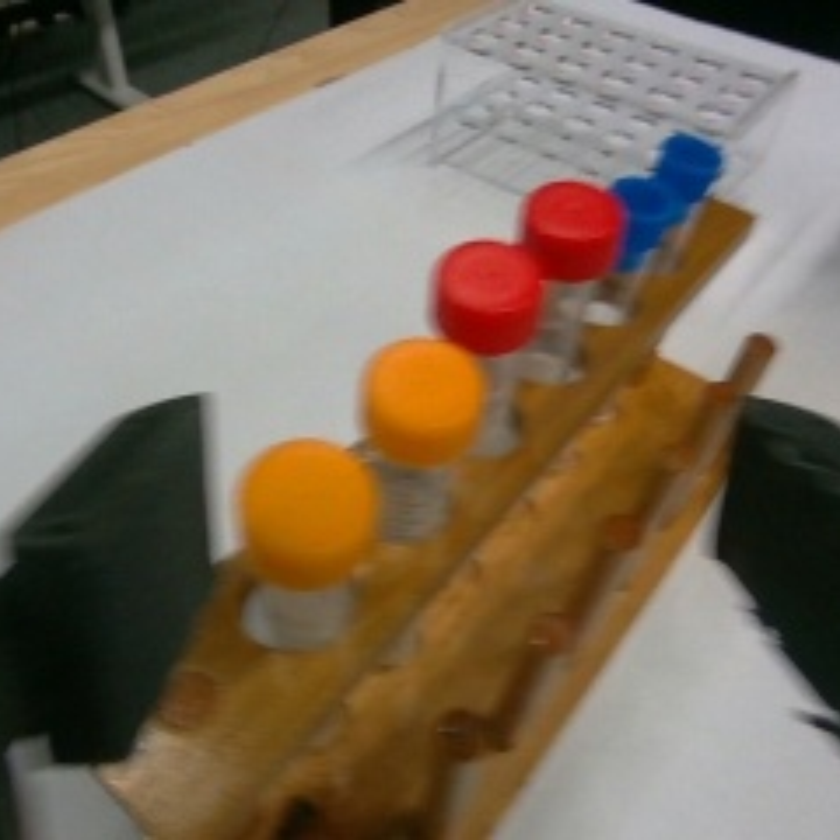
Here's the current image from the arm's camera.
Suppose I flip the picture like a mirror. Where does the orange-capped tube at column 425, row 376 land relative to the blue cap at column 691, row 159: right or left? right
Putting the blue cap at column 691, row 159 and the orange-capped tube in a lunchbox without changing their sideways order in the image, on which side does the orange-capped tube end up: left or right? left
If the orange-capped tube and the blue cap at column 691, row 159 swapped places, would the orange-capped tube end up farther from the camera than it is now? yes
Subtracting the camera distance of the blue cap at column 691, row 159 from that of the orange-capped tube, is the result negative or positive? negative
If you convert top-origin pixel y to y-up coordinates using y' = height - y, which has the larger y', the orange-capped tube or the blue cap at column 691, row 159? the blue cap
